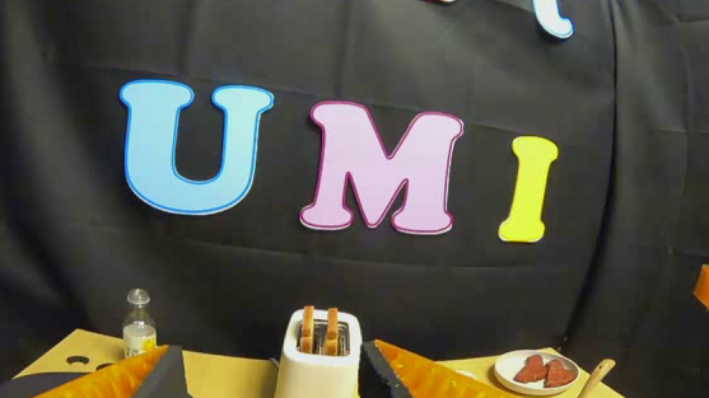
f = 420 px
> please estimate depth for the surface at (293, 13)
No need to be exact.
It's about 0.84 metres away.
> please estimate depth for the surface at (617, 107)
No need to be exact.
It's about 1.02 metres away.
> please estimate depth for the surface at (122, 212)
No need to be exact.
It's about 0.77 metres away.
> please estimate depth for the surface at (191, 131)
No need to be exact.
It's about 0.81 metres away.
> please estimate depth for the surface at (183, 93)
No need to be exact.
It's about 0.80 metres away.
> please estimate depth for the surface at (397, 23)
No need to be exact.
It's about 0.88 metres away.
